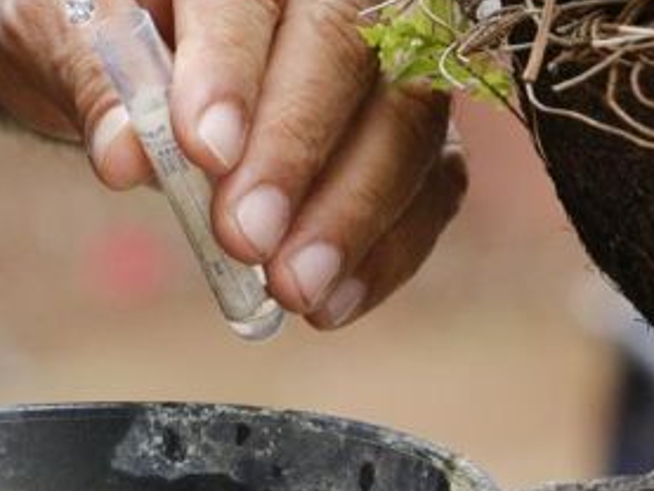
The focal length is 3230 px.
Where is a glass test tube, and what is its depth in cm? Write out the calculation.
Pixel: (178, 173)
Edge pixels: (112, 17), (258, 341)
Size in the image = √((258 − 112)² + (341 − 17)²) = 355 px
True size ≈ 7.5 cm
Depth = focal length × true size ÷ size in the image = 3230 × 7.5 ÷ 355 = 68.2 cm
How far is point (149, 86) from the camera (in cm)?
67.4
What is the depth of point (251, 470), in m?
0.602
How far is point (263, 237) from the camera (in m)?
0.669
